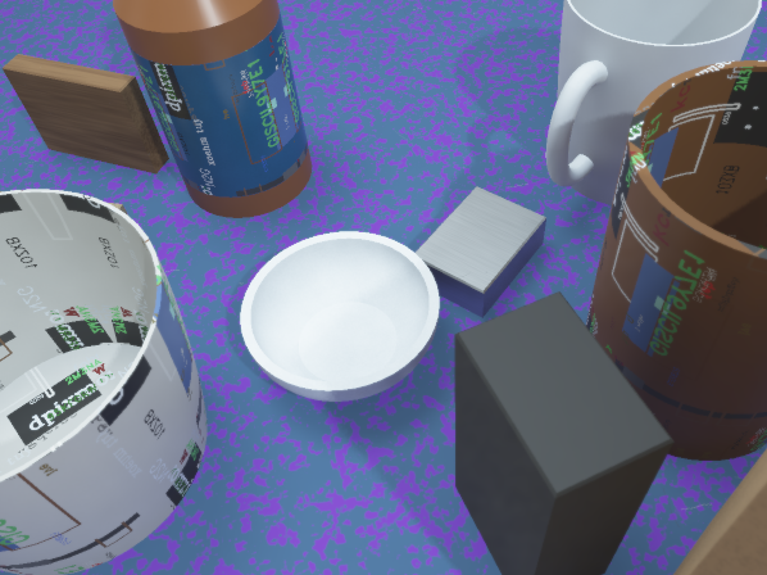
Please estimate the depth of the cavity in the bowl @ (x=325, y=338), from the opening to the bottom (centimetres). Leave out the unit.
3

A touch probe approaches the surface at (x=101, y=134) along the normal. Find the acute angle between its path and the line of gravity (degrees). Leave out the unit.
90

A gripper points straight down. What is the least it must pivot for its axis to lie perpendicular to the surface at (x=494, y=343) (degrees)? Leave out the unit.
0

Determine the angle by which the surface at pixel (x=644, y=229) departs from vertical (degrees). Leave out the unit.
0

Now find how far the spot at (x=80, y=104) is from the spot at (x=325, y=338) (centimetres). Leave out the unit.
19

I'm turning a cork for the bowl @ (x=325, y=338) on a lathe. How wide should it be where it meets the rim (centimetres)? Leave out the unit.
7

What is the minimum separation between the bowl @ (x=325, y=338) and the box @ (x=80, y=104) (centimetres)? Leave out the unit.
12

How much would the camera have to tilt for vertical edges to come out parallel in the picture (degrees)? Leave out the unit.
51

